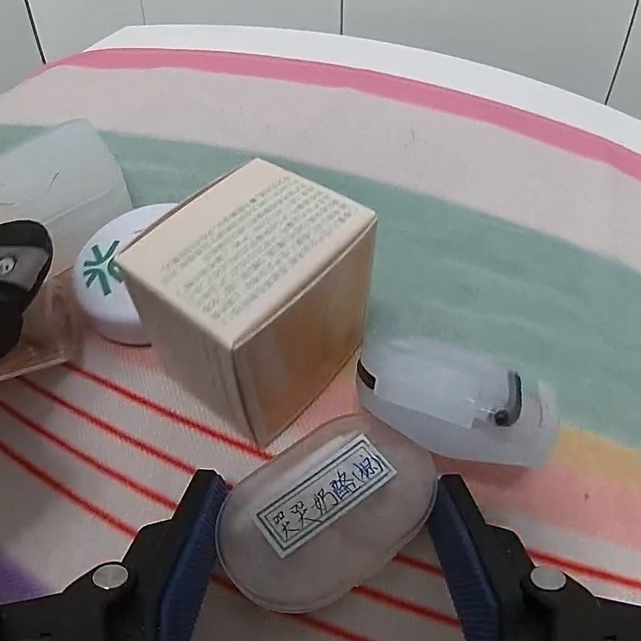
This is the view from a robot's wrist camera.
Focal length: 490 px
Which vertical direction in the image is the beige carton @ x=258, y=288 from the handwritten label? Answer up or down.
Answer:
Up
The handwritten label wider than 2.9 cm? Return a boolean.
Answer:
False
